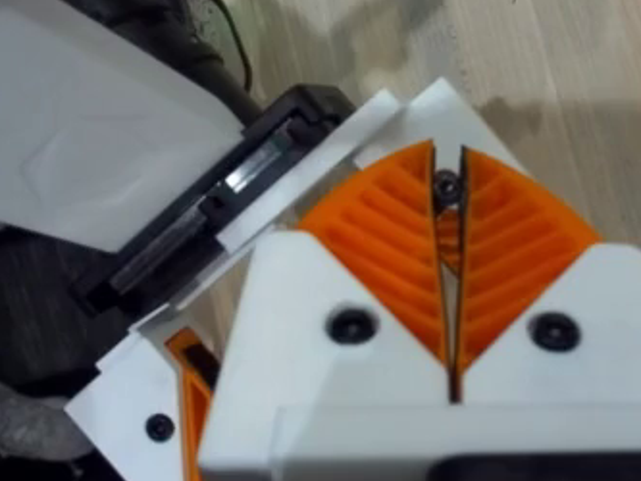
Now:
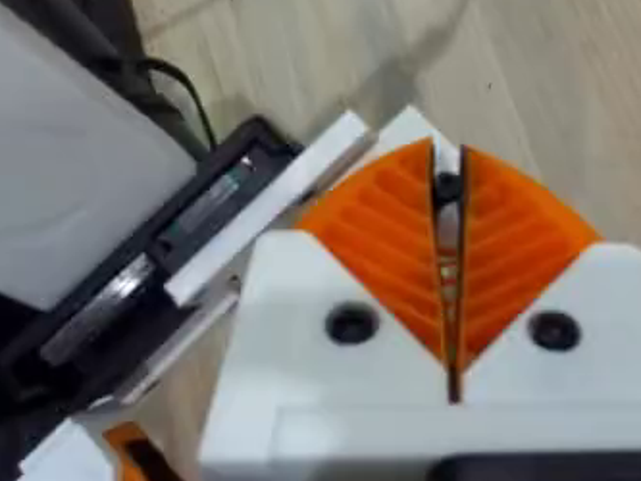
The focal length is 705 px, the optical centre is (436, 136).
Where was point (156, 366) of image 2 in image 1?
[206, 279]
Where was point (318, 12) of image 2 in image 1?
out of view
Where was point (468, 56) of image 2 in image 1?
out of view
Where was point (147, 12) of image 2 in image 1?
out of view
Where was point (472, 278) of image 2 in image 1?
on the gripper
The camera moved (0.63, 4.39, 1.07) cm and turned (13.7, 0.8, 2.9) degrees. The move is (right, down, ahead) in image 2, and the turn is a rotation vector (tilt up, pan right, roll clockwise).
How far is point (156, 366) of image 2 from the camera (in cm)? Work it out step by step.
In image 1: (206, 279)
Lens distortion: small
Without the rotation = (206, 279) rotated by (-13.7, -0.8, -2.9) degrees = (188, 482)
Parallax in y = 482 - 366 = 116 px
Pixels from centre = 482 - 136 = 346 px
Depth = (focal length * move down - pixels from centre * move ahead) / parallax = (705 * 4.39 - 346 * 1.07) / 116 = (3094.95 - 370.22) / 116 = 2724.73 / 116 = 23.5 cm
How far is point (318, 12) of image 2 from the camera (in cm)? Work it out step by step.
In image 1: out of view, so can't triangulate
Estimated depth ≈ 40.3 cm
